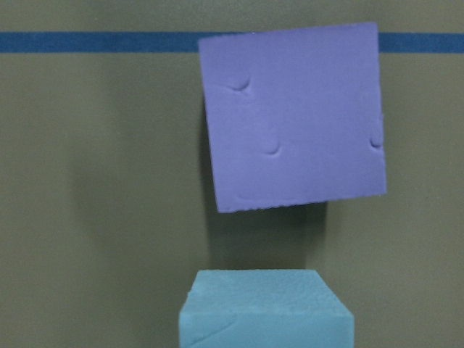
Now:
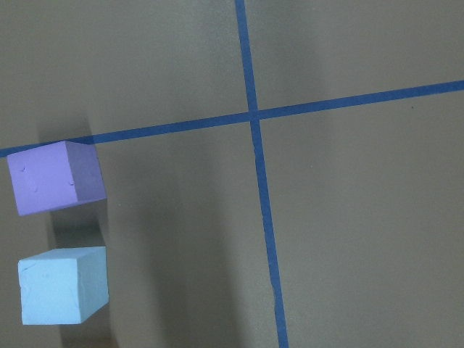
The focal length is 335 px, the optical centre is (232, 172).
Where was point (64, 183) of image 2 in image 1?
[358, 141]
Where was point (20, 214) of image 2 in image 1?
[219, 207]
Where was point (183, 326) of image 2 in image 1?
out of view
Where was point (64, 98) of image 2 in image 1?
out of view
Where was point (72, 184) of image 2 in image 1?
[379, 146]
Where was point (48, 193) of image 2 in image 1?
[307, 164]
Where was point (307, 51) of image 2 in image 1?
out of view
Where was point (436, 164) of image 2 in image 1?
out of view
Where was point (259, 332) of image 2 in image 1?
out of view
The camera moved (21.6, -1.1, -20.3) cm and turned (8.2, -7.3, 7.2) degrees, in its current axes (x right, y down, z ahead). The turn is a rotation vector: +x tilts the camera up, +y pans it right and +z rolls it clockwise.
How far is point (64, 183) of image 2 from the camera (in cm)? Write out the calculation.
Same point in image 1: (358, 141)
Lens distortion: small
With the camera's turn undone = (358, 141) rotated by (-8.2, 7.3, -7.2) degrees = (406, 169)
Disparity in x = 406 − 64 = 342 px
Pixels from centre = 406 − 232 = 174 px
Depth = (focal length × move right − pixels from centre × move ahead) / disparity = (335 × 21.6 − 174 × (-20.3)) / 342 = (7236 − (-3532.2)) / 342 = 10768.2 / 342 = 31.5 cm
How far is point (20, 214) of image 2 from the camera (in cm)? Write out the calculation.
Same point in image 1: (219, 207)
Lens distortion: small
With the camera's turn undone = (219, 207) rotated by (-8.2, 7.3, -7.2) degrees = (270, 255)
Disparity in x = 270 − 20 = 250 px
Pixels from centre = 270 − 232 = 38 px
Depth = (focal length × move right − pixels from centre × move ahead) / disparity = (335 × 21.6 − 38 × (-20.3)) / 250 = (7236 − (-771.4)) / 250 = 8007.4 / 250 = 32.0 cm
